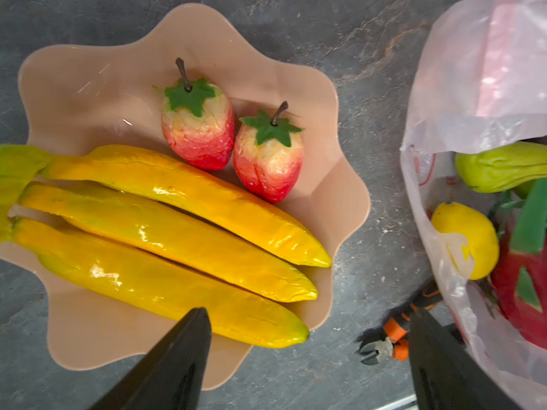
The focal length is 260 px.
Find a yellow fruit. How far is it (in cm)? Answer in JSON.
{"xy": [103, 265], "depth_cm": 17.6}
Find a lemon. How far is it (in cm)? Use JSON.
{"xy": [455, 217], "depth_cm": 27.5}
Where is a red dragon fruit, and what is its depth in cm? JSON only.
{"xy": [544, 280], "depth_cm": 28.0}
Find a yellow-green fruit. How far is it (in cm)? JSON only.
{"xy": [492, 170], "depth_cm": 27.6}
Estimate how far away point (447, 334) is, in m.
0.079
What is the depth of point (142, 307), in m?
0.195
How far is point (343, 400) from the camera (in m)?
0.317
